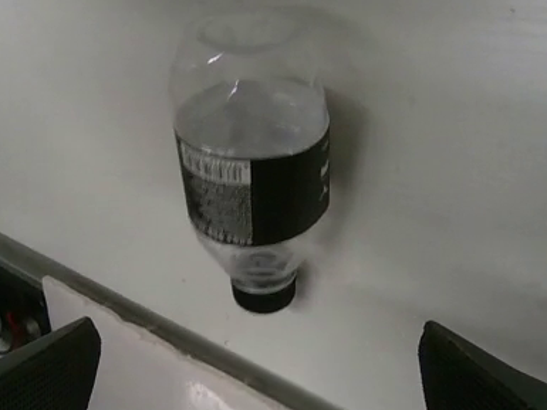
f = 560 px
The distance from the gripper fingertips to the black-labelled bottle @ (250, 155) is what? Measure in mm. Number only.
72
